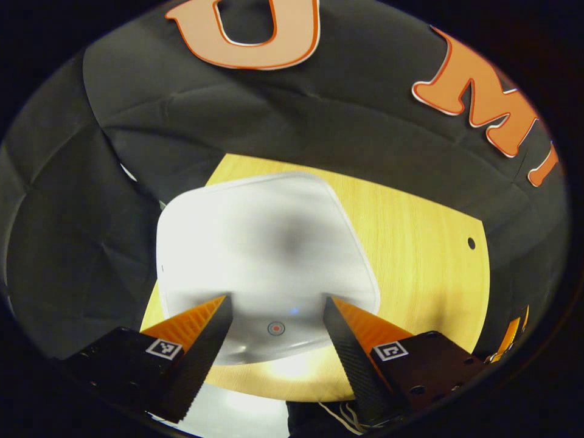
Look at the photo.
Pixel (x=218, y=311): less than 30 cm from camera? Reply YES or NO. YES.
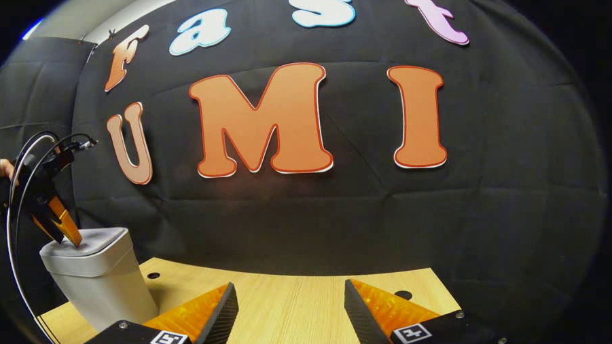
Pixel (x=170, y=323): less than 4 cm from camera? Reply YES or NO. NO.
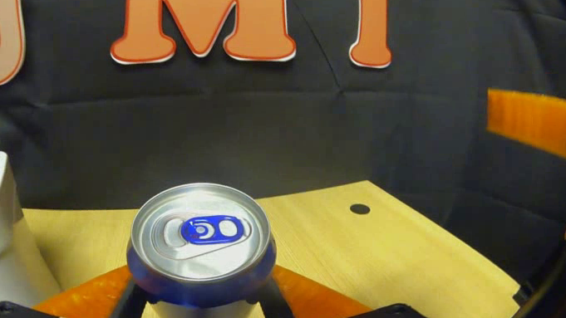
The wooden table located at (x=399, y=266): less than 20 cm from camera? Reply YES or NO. NO.
